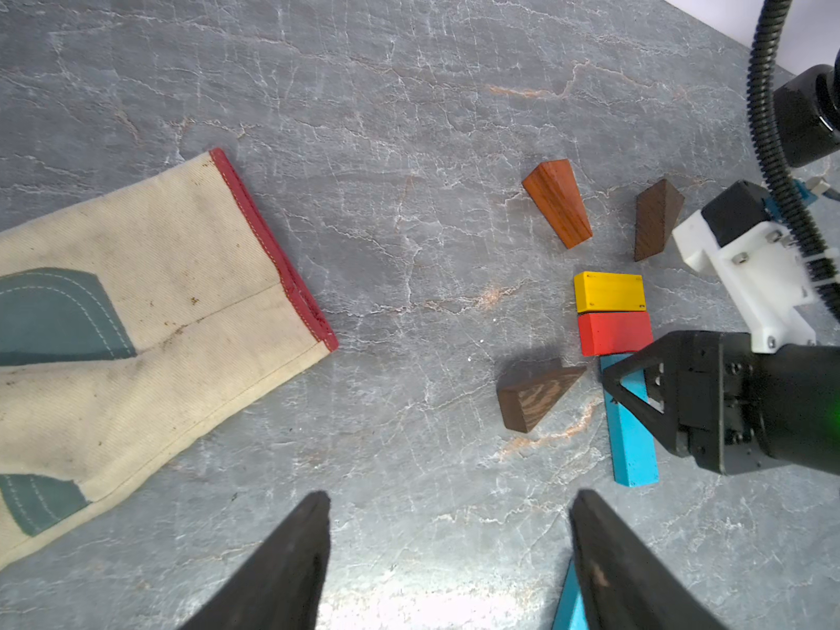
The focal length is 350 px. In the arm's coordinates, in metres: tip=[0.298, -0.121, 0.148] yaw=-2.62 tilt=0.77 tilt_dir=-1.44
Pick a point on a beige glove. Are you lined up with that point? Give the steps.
Beige glove: at (100, 349)
Spot straight below the gripper: (369, 447)
Offset right in the picture ≈ -0.138 m
Offset up in the picture ≈ 0.051 m
Picture right, in the arm's axes = (cos(yaw), sin(yaw)) = (cos(-2.62), sin(-2.62)) = (-0.867, -0.498)
Picture up, in the arm's axes = (-sin(yaw), cos(yaw)) = (0.498, -0.867)
Move = offset right · picture right + offset up · picture up = -0.138 · (-0.867, -0.498) + 0.051 · (0.498, -0.867) = (0.145, 0.025) m
New position = tip + move = (0.298, -0.121) + (0.145, 0.025) = (0.443, -0.096) m
Distance to move = √(0.145² + 0.025²) = 0.147 m
Lined up (within 0.02 m)? 0.147 ≥ 0.02, so no
